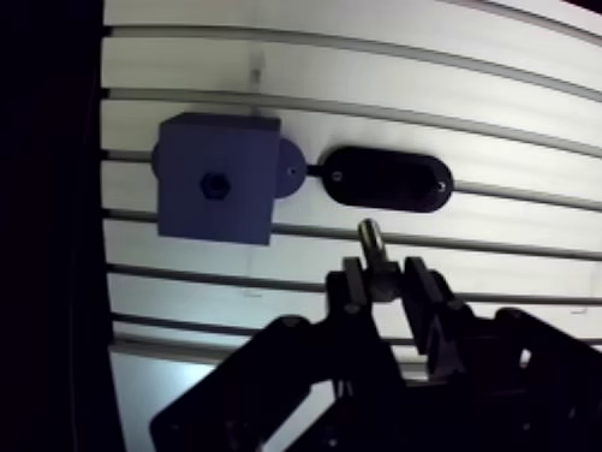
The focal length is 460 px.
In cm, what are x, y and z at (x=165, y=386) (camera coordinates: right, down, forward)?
(-12.9, 15.2, 40.7)

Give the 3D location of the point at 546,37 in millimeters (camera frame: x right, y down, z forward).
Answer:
(201, -155, 318)

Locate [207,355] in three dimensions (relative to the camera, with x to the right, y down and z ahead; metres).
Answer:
(-0.085, 0.118, 0.403)

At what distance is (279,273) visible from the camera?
382 mm

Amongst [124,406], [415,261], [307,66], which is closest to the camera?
[415,261]

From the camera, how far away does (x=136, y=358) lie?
1.298ft

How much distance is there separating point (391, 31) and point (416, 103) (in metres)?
0.059

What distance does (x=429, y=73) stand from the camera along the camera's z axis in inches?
12.98

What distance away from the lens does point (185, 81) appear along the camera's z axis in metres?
0.328

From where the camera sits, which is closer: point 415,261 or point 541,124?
point 415,261

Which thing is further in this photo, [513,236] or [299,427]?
[299,427]

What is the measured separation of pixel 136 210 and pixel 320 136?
16.1 cm

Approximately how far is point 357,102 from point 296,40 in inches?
2.61

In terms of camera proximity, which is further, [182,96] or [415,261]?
[182,96]

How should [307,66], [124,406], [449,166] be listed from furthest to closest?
1. [124,406]
2. [449,166]
3. [307,66]

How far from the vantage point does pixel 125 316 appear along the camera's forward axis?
1.302 feet

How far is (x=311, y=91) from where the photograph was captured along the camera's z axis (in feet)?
1.093

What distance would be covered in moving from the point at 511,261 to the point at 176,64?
0.328 meters

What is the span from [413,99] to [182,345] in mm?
293

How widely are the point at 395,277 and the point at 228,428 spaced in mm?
98

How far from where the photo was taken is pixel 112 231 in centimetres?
36.6

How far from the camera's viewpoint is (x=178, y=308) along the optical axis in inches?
15.43

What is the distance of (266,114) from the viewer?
1.112 feet
